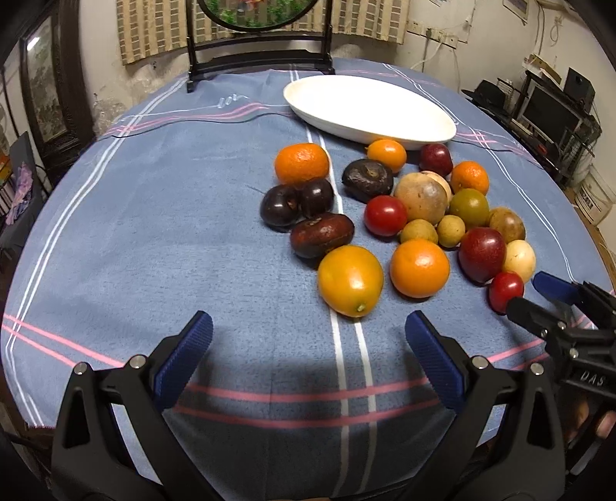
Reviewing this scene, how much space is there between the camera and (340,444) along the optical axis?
0.081 metres

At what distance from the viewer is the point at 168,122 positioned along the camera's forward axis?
0.287 m

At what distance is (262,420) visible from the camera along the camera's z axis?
0.296 feet

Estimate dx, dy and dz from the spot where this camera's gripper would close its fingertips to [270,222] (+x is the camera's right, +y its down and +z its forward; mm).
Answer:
(-26, -50, 37)

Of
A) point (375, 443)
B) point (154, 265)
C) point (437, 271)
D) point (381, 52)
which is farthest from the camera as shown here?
point (381, 52)

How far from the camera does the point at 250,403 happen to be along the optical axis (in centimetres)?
9.6

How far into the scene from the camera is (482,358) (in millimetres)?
62

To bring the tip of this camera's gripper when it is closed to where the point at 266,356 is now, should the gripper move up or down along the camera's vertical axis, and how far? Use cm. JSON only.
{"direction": "down", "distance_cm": 2.5}

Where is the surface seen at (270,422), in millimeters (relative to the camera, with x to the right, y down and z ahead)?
(-18, 86, 90)

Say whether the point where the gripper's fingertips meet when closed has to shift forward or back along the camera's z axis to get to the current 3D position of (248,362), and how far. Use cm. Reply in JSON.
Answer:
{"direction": "back", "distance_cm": 1.8}

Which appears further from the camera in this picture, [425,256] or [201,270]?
[201,270]

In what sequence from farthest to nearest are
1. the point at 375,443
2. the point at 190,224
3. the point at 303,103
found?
the point at 303,103, the point at 190,224, the point at 375,443

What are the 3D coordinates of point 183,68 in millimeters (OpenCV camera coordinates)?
(-650, -919, 856)

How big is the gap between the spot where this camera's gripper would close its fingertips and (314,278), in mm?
25

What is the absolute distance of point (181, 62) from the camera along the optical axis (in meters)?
0.824

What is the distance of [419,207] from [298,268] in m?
0.098

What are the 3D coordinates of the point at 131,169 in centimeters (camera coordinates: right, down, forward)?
(-21.9, -9.3, 22.3)

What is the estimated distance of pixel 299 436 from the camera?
8.5 centimetres

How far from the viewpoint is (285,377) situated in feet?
0.350

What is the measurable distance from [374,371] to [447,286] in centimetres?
8.6

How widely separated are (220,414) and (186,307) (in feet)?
0.230

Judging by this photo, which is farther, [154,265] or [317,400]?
[154,265]

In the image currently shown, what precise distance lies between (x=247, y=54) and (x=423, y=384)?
0.680 metres

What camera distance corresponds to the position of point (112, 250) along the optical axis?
153 mm

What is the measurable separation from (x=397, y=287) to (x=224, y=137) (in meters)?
0.252

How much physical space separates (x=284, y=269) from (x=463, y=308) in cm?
13.1

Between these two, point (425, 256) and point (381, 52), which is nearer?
point (425, 256)
